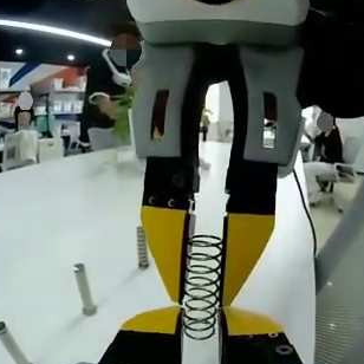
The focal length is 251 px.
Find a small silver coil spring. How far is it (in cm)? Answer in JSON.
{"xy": [205, 288], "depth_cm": 11.1}
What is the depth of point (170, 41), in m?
0.110
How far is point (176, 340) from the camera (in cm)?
7.6
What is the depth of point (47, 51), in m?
3.360
